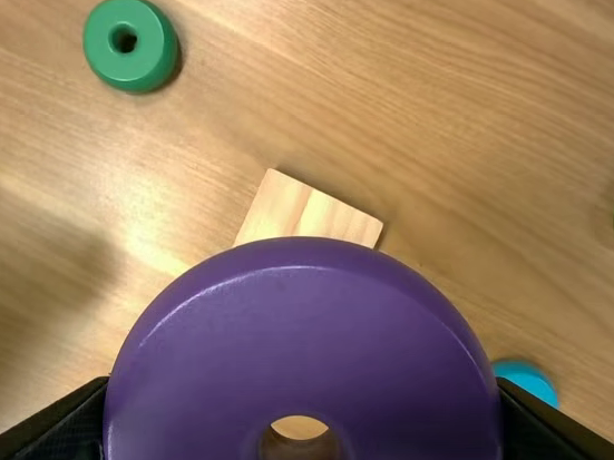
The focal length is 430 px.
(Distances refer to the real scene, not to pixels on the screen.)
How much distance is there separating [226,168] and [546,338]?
25.7 centimetres

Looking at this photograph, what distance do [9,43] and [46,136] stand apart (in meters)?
0.064

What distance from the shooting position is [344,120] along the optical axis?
294 mm

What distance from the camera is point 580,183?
11.83 inches

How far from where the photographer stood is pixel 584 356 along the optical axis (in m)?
0.311

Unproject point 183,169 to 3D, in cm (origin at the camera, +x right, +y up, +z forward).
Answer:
(-8.4, 4.1, 29.5)

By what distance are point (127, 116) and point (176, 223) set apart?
79 mm

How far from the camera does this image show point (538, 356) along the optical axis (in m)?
0.311

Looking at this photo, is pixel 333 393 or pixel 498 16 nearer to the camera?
pixel 333 393

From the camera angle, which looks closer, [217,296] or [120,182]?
[217,296]

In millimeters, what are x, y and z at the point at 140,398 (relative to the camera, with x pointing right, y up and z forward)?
(-29, -30, 74)

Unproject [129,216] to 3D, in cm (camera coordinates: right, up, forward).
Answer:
(-12.2, 0.9, 29.7)

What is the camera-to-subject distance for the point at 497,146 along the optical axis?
29.7 centimetres

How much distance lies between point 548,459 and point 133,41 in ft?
1.007

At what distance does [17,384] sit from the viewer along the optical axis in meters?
0.305

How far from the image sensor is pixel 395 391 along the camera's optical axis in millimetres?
74

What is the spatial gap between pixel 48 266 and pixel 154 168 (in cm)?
10.3

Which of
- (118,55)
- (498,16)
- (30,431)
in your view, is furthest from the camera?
(498,16)

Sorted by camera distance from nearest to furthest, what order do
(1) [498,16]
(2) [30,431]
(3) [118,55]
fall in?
(2) [30,431]
(3) [118,55]
(1) [498,16]

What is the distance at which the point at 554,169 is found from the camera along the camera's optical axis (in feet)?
0.982

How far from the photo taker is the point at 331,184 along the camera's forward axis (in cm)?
29.8

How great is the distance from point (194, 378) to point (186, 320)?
1.1 cm

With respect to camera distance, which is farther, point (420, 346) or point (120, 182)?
point (120, 182)
